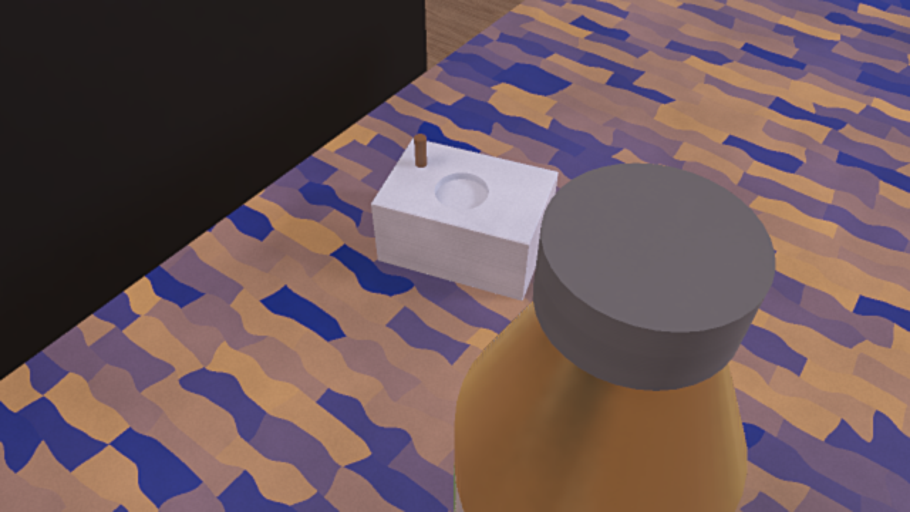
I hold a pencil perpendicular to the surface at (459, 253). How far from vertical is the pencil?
around 90 deg
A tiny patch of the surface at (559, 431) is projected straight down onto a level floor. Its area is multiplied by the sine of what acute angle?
around 22 deg
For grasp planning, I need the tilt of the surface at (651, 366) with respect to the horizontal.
around 90 deg
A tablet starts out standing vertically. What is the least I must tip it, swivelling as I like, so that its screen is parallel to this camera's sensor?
around 48 deg
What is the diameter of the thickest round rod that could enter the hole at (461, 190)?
around 2 centimeters
